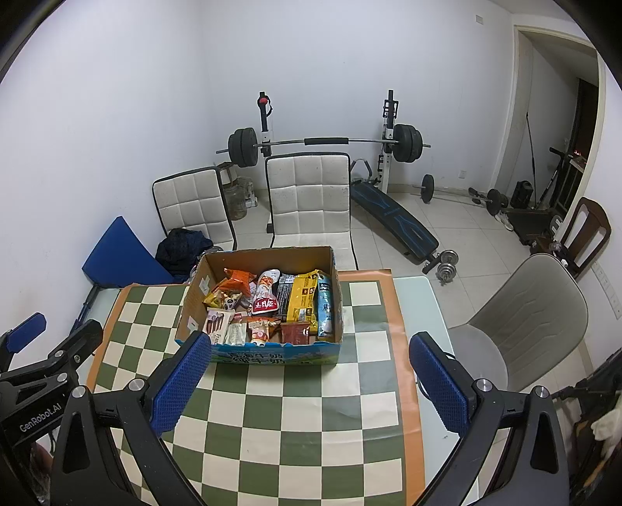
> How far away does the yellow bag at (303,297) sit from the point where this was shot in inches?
21.1 inches
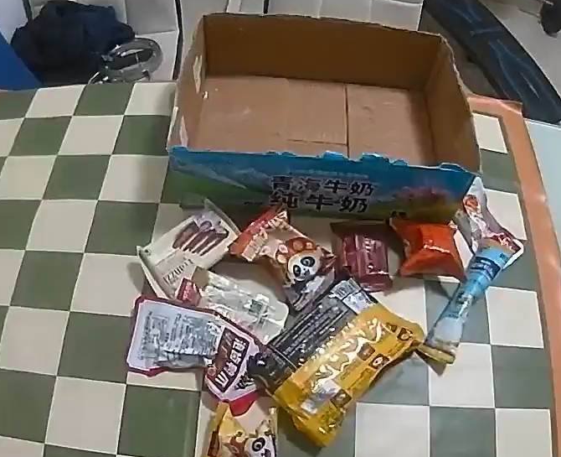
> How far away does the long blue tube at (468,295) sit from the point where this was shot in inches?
22.5 inches
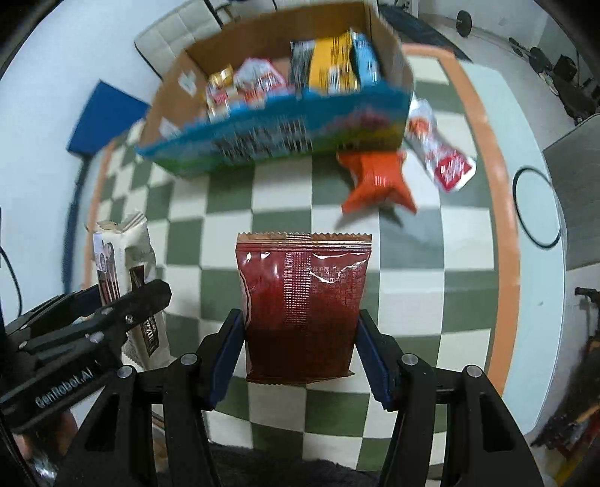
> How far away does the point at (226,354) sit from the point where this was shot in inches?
3.3 inches
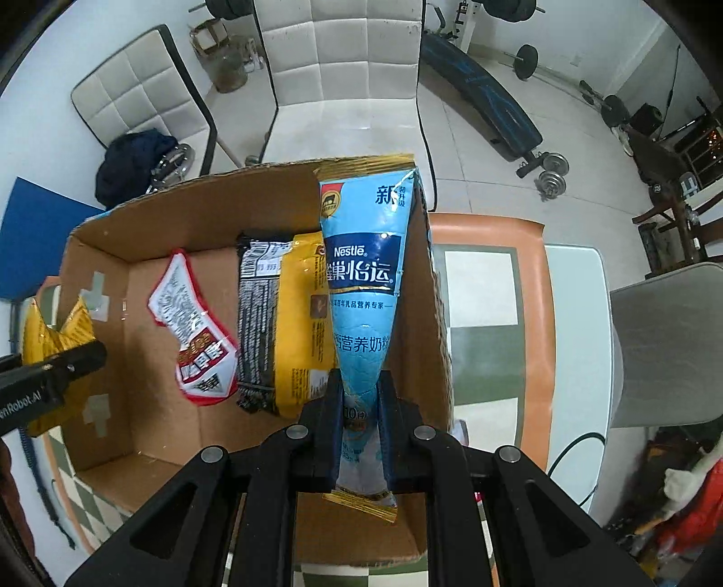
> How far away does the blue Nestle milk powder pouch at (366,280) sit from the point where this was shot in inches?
4.1 inches
